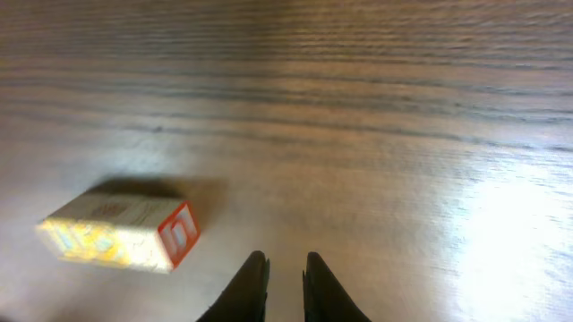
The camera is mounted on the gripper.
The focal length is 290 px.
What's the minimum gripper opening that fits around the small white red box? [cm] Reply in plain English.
4.3 centimetres or so.
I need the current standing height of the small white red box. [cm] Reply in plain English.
I'd say 3.1 centimetres.
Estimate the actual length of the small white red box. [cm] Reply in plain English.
Estimated 9.5 centimetres.
